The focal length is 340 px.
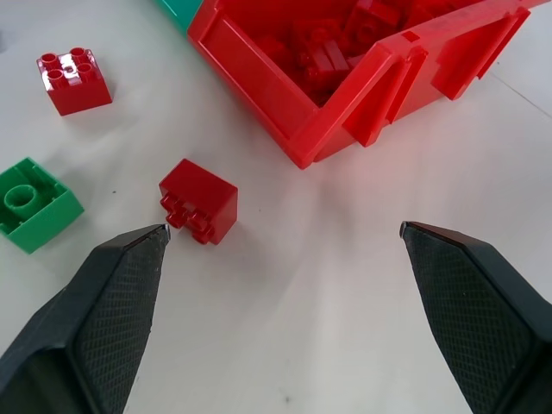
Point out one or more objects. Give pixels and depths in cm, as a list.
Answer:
- tipped red block [198, 201]: 15.2 cm

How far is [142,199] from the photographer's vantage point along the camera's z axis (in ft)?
0.596

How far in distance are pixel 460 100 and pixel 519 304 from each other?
9.30 inches

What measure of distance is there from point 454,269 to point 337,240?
105 millimetres

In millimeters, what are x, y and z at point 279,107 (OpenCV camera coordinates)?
(4, -50, 174)

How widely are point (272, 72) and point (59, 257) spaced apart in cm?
13.9

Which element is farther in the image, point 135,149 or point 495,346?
point 135,149

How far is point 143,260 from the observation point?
0.082 metres

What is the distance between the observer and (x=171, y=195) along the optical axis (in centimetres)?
15.7

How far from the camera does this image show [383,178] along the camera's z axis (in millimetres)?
205

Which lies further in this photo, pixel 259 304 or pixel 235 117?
pixel 235 117

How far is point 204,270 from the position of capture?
164 mm

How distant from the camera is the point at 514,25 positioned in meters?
0.199

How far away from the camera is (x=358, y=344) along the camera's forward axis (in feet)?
0.501

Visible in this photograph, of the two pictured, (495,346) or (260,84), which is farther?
(260,84)

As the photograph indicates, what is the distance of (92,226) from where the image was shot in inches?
6.72

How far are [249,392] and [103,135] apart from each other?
163 millimetres

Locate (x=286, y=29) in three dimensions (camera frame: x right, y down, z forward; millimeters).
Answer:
(10, -118, 229)
